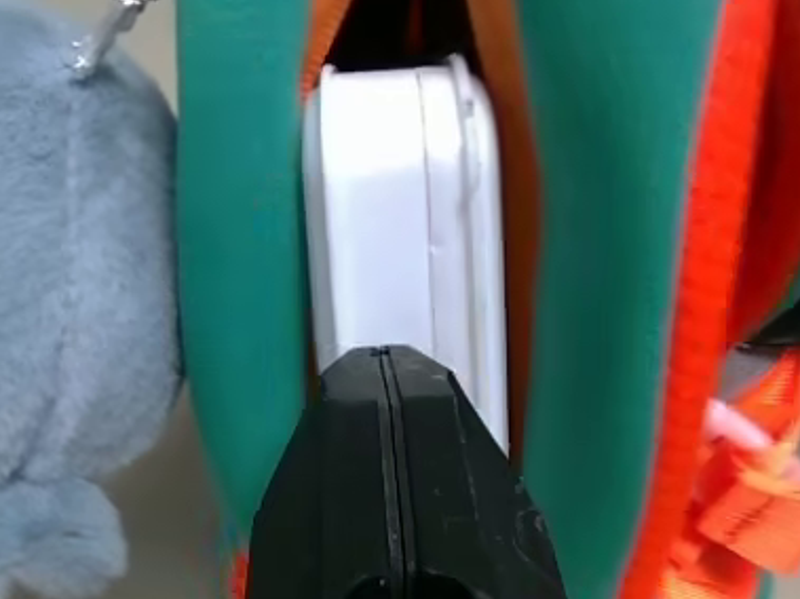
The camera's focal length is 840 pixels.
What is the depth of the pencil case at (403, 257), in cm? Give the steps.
Actual span ≈ 2.9 cm
Opposite edges: (309, 261), (501, 253)
Span in the image = sqrt((501 - 309)^2 + (261 - 253)^2) = 192 px
Depth = focal length * actual span / span in the image = 840 * 2.9 / 192 = 12.7 cm
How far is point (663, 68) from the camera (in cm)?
10.9
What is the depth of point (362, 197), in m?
0.121
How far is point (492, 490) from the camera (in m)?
0.086
